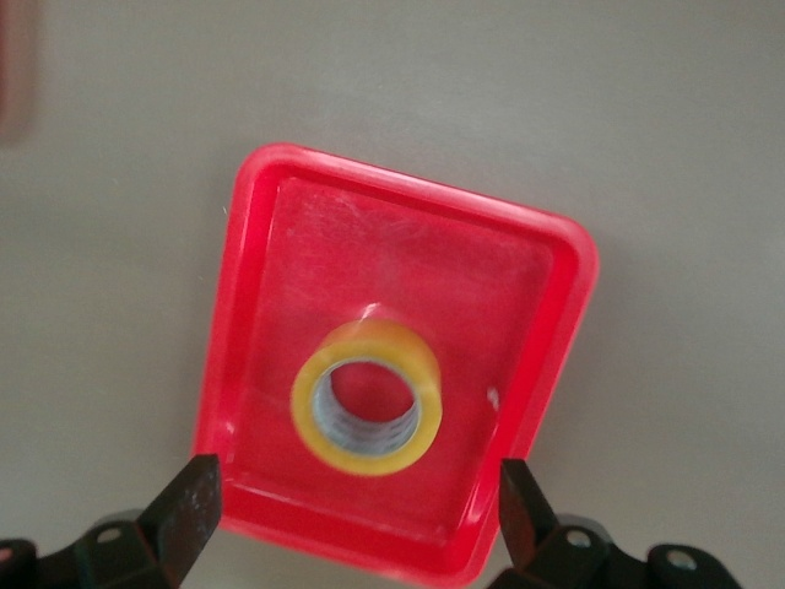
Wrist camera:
Query: A tally swapped the sizes of the two items. Which item, the red tray located at (336, 239) or the tape, did it record as the small one?
[a] the red tray
[b] the tape
Result: a
Query: Claim one: the tape is bigger than the red tray located at (336, 239). Claim two: the red tray located at (336, 239) is bigger than the tape. Which claim is false, claim one or claim two?
[a] claim one
[b] claim two
Result: a
